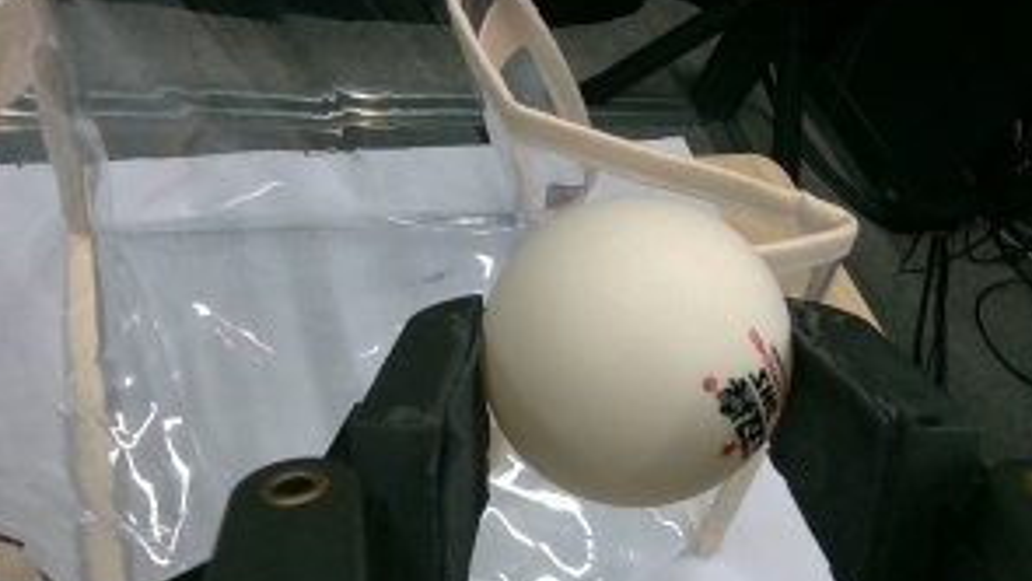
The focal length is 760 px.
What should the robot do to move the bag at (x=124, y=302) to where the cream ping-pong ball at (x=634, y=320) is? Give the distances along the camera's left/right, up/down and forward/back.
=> Right: 0.199 meters / down: 0.006 meters / back: 0.249 meters.
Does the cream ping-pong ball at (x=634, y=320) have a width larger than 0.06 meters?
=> Nope.
